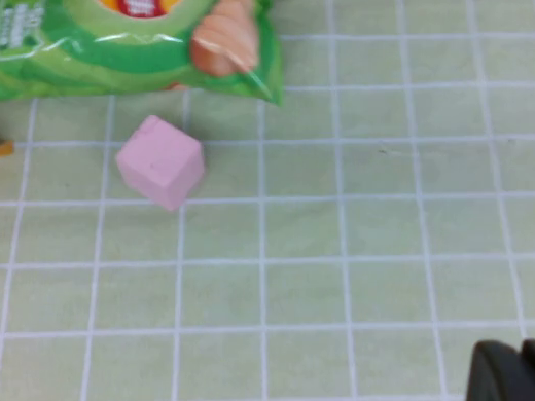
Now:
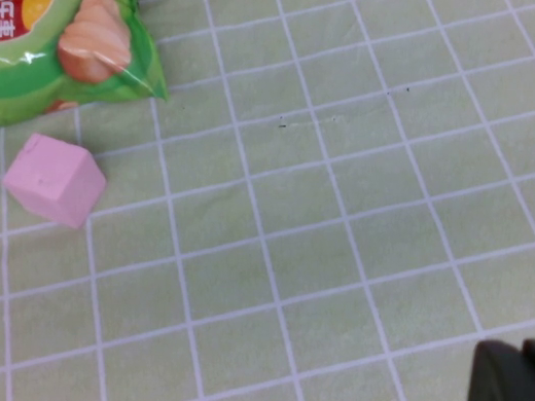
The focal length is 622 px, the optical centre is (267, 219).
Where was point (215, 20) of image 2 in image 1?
[336, 26]
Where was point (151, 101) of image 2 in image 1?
[261, 100]
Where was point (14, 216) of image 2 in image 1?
[114, 187]
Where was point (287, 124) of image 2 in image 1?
[387, 151]
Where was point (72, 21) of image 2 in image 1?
[210, 12]
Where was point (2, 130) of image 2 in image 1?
[112, 97]
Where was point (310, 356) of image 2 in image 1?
[371, 384]
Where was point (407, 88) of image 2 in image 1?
[511, 140]
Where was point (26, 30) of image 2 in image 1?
[163, 11]
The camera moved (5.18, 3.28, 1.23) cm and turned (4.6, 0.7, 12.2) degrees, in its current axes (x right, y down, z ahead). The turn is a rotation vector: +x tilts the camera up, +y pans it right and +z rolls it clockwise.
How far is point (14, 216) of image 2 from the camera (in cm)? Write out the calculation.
In image 1: (114, 187)
Lens distortion: small
Without the rotation = (114, 187) rotated by (-4.6, -0.7, -12.2) degrees = (108, 271)
Shift in x = 108 - 14 = 94 px
Pixels from centre = 108 - 267 = -159 px
Depth = (focal length * move right - pixels from centre * move ahead) / shift = (622 * 5.18 - (-159) * 1.23) / 94 = (3221.96 - (-195.57)) / 94 = 3417.53 / 94 = 36.4 cm
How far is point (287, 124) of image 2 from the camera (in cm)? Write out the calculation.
In image 1: (387, 151)
Lens distortion: small
Without the rotation = (387, 151) rotated by (-4.6, -0.7, -12.2) degrees = (367, 178)
Shift in x = 367 - 287 = 80 px
Pixels from centre = 367 - 267 = 100 px
Depth = (focal length * move right - pixels from centre * move ahead) / shift = (622 * 5.18 - 100 * 1.23) / 80 = (3221.96 - 123) / 80 = 3098.96 / 80 = 38.7 cm
